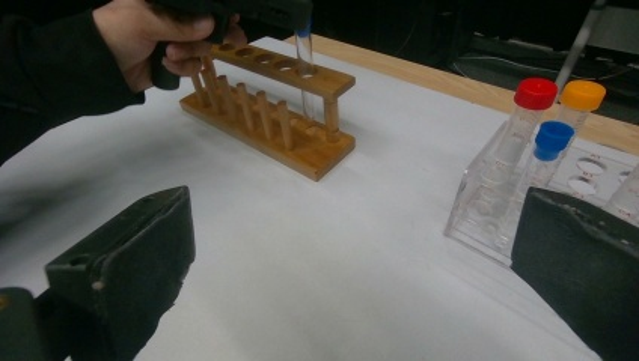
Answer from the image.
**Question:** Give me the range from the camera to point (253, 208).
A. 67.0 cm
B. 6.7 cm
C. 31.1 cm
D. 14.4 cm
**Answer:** C

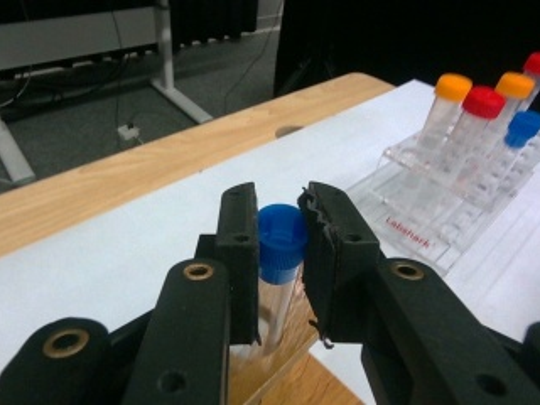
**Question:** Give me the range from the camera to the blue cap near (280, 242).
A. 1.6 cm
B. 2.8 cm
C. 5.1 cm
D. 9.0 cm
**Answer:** D

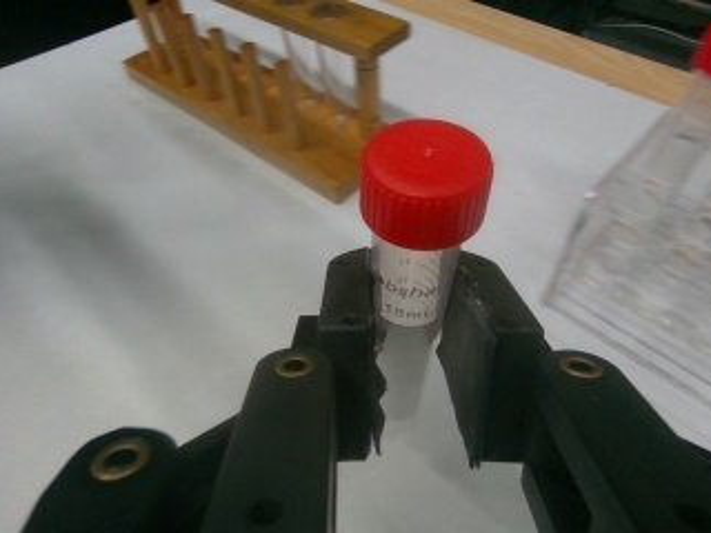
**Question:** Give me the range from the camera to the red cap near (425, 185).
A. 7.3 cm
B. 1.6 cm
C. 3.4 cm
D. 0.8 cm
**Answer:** A

